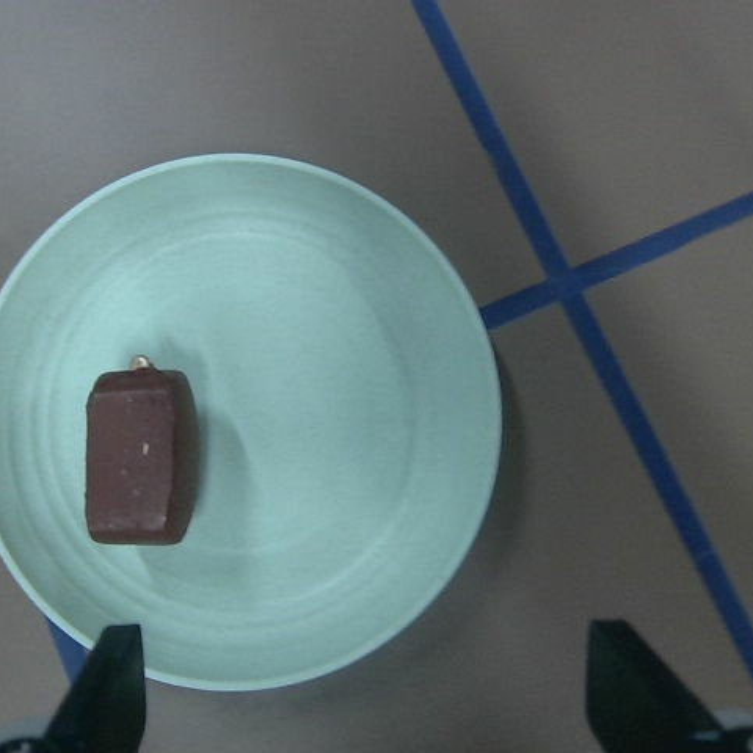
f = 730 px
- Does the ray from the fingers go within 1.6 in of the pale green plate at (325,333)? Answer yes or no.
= no
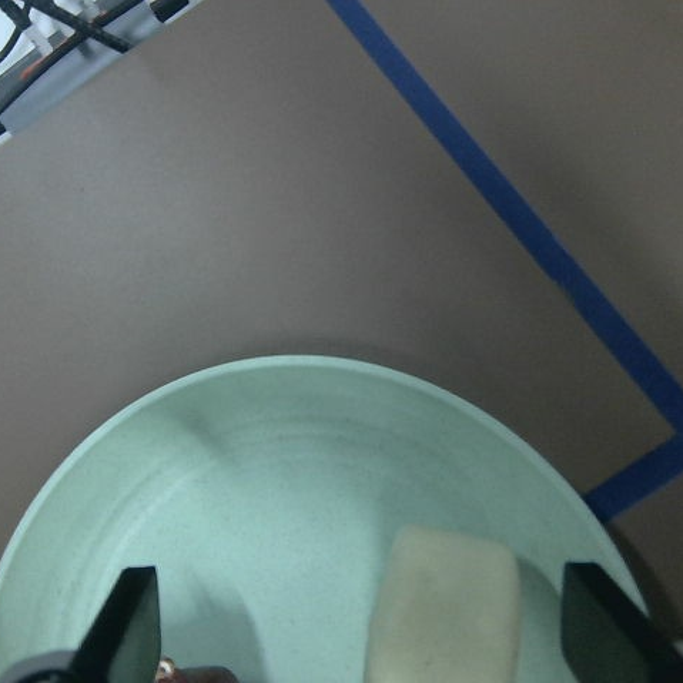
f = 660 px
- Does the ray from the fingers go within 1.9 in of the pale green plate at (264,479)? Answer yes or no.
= yes
